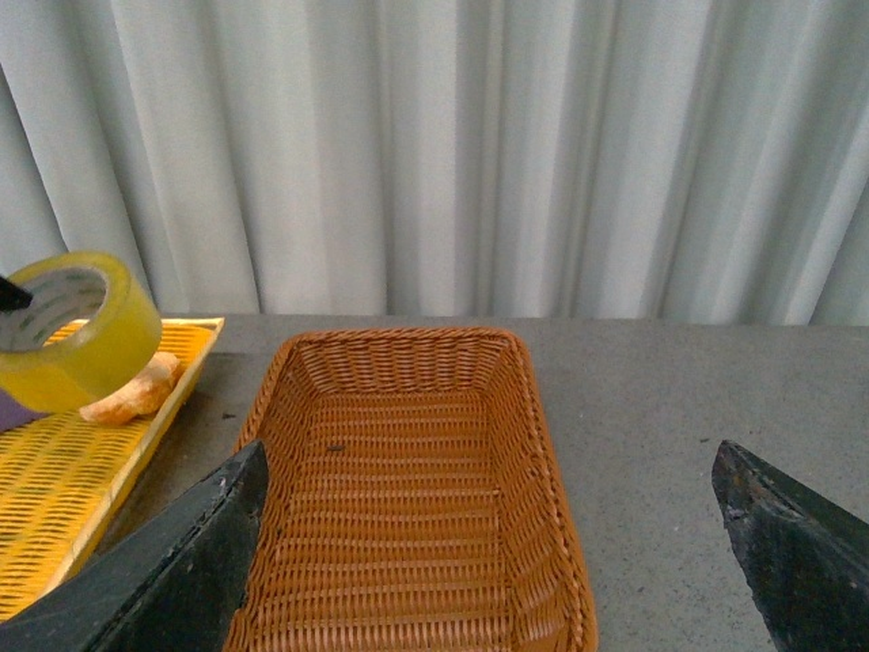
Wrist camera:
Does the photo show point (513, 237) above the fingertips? yes
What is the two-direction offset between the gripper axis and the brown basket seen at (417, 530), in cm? left 2.2, then down 25.9
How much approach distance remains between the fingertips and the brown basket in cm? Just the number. 19.8
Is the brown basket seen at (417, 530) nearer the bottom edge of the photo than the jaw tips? yes
